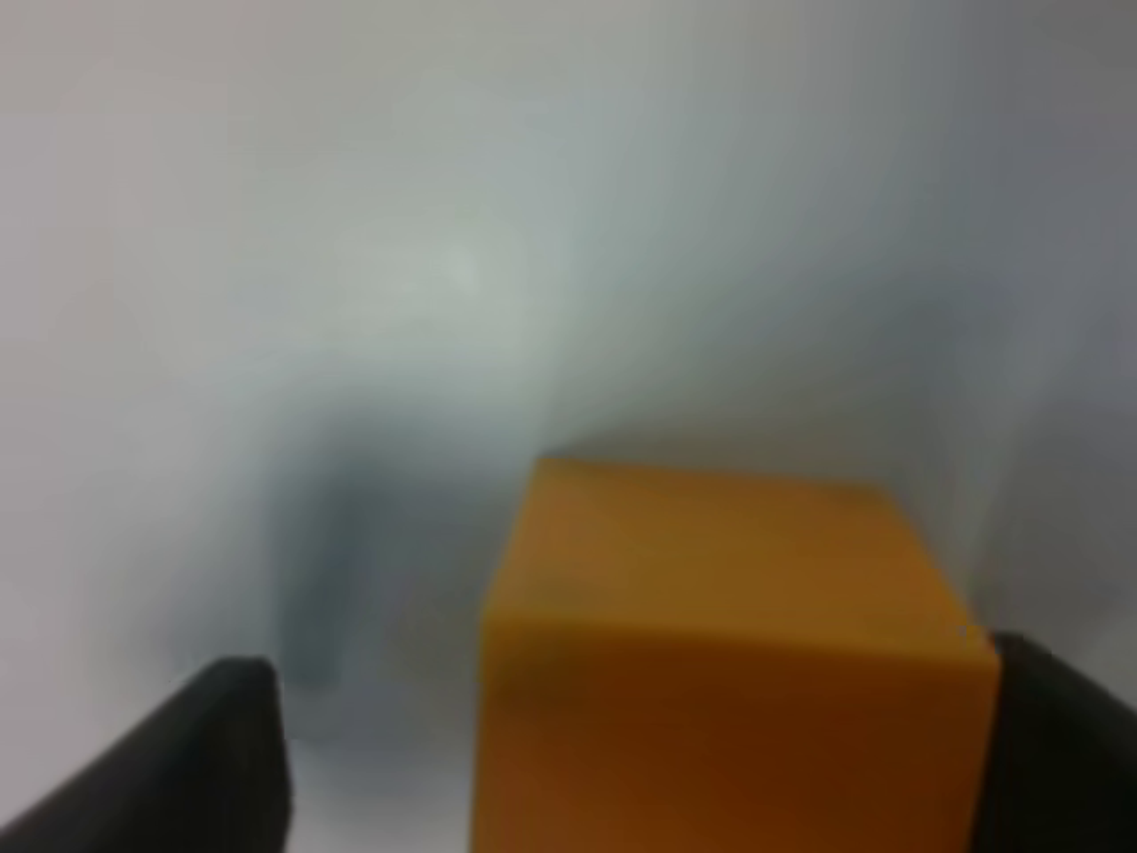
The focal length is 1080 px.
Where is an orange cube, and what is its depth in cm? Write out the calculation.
Location: (727, 642)
Edges: (482, 654), (997, 680)
Size in the image = √((997 − 482)² + (680 − 654)²) = 516 px
Actual size ≈ 4.2 cm
Distance from the camera = focal length × actual size / size in the image = 1080 × 4.2 / 516 = 8.8 cm
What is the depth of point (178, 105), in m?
0.111
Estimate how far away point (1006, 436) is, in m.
0.114
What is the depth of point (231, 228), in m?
0.113
